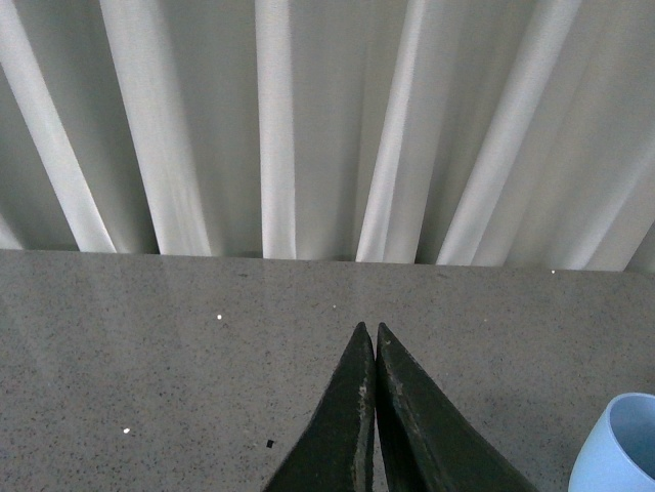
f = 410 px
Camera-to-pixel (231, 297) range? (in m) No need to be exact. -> about 0.53 m
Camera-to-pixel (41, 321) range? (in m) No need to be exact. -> about 0.48 m
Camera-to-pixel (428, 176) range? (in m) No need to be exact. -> about 0.51 m
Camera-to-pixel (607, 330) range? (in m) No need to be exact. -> about 0.50 m
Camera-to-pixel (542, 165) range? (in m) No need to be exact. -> about 0.51 m
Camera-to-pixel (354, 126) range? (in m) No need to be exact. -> about 0.50 m
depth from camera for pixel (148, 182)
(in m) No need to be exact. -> about 0.53 m
